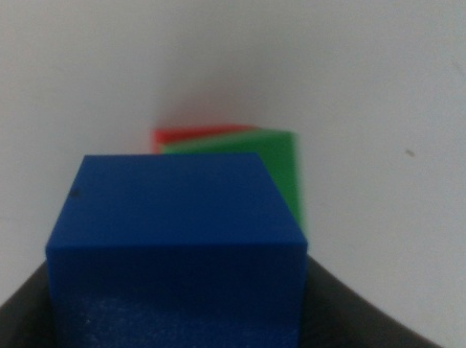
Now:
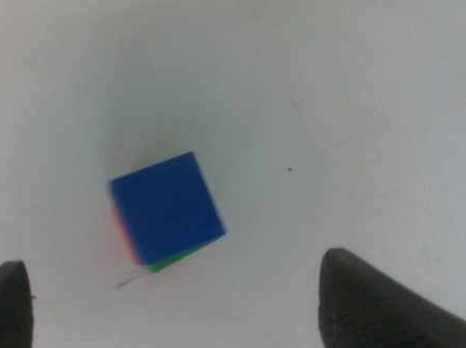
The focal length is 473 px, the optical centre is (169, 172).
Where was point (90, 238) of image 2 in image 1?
[89, 132]
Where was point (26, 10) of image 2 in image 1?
out of view
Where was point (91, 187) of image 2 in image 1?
[111, 58]
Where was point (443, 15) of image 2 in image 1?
out of view
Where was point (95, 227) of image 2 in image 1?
[101, 118]
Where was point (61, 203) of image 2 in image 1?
[61, 67]
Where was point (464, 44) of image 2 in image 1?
out of view
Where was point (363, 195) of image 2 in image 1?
out of view
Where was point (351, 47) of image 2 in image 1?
out of view
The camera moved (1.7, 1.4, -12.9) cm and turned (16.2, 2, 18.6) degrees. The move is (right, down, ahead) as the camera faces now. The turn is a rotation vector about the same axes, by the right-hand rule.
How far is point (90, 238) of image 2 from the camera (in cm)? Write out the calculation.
Same point in image 1: (89, 132)
Lens distortion: small
Corrected for the turn = (89, 132) rotated by (-16.2, -2, -18.6) degrees = (83, 296)
Parallax in y = 296 - 238 = 58 px
Pixels from centre = 296 - 172 = 124 px
Depth = (focal length * move down - pixels from centre * move ahead) / parallax = (473 * 1.4 - 124 * (-12.9)) / 58 = (662.2 - (-1599.6)) / 58 = 2261.8 / 58 = 39.0 cm
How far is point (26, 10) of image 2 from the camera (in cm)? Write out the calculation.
Same point in image 1: out of view, so can't triangulate
Depth by eye ≈ 42.3 cm
